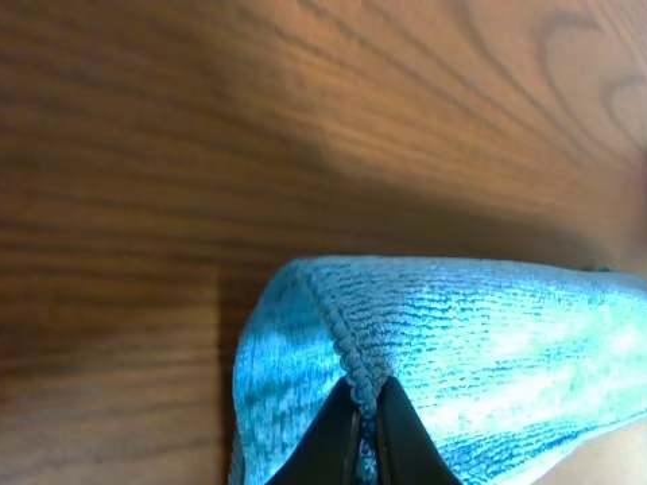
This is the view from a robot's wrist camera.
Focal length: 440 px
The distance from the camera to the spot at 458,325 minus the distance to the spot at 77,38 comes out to 0.030 meters.
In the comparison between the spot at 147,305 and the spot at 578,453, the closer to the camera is the spot at 147,305.
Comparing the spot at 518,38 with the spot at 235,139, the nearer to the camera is the spot at 235,139.
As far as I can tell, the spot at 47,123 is 0.096 meters from the camera.
